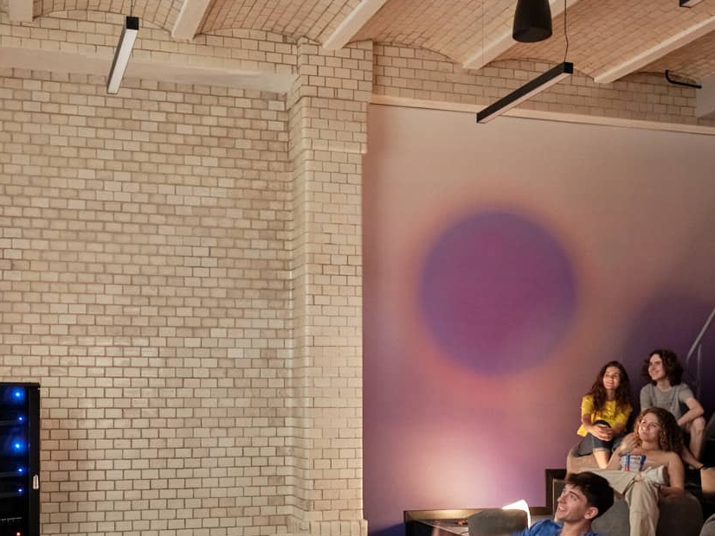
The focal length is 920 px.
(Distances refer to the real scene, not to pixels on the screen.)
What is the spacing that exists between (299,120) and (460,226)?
63.4 inches

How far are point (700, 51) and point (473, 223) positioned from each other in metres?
2.29

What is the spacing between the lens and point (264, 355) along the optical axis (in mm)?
7357

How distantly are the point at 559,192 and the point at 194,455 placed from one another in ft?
12.6

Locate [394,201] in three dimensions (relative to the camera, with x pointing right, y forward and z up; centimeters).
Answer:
(28, 770, 52)

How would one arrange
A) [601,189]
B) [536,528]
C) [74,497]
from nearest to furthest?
[536,528] → [74,497] → [601,189]

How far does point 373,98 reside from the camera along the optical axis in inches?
301

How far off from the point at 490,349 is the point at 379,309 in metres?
1.03

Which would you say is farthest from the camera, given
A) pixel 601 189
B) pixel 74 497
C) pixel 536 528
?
pixel 601 189

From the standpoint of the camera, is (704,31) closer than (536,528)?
No

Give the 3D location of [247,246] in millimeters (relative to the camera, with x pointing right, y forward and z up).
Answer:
(-890, 7428, 155)

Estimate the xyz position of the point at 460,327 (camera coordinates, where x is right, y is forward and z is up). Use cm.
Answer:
(85, 776, -51)

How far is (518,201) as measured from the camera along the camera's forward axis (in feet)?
26.5

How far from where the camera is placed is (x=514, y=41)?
6.90 metres

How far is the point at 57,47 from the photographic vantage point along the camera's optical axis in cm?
673

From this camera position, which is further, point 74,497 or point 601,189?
point 601,189

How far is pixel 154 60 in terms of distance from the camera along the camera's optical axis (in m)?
7.02

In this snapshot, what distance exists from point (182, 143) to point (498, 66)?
2.73m

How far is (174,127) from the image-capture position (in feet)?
24.2

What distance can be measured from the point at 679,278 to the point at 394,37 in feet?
10.9

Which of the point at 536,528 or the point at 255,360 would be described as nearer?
the point at 536,528

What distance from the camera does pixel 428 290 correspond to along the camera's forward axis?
7.70 metres

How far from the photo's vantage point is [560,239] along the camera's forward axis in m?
8.16
